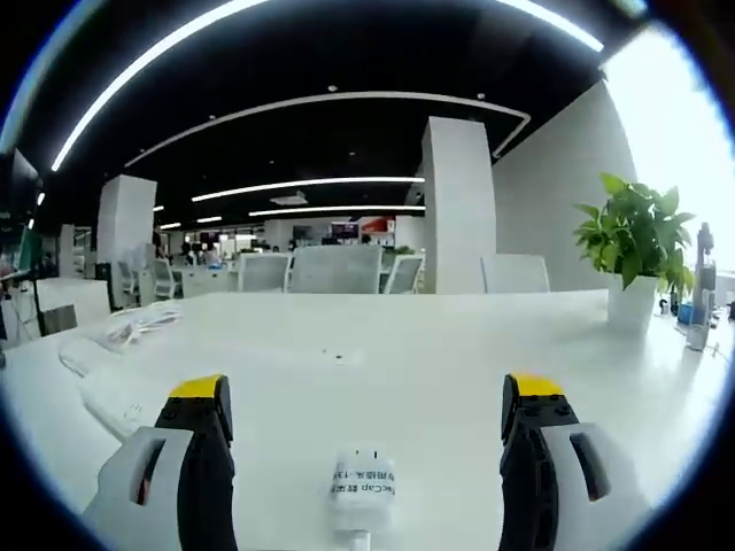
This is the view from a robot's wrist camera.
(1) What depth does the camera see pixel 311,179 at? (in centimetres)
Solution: Roughly 415.9 cm.
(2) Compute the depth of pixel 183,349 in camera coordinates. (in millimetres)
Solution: 328 mm.
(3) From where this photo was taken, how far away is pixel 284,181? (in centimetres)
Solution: Looks like 414.7 cm.
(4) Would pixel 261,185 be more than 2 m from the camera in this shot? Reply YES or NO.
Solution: YES
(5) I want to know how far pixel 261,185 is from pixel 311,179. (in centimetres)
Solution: Looks like 98.5 cm.
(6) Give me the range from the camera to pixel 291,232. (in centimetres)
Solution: It's about 462.2 cm away.
